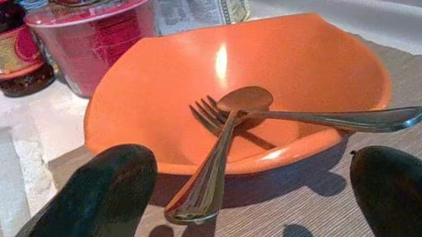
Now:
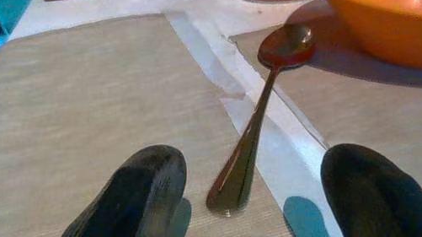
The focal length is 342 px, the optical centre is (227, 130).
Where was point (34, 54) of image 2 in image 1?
out of view
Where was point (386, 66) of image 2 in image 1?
hidden
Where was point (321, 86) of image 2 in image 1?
hidden
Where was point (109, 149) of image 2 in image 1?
out of view
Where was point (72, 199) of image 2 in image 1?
out of view
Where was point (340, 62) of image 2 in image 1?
hidden
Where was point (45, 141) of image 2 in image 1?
out of view
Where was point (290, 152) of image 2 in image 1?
out of view
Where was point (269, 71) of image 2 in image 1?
hidden
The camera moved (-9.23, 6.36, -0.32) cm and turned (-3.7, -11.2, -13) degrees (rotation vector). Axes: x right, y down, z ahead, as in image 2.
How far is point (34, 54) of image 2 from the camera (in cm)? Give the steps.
Same point in image 1: out of view, so can't triangulate
Depth: about 30.5 cm
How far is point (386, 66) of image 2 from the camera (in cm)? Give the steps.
Same point in image 1: hidden, so can't triangulate
Depth: about 23.8 cm
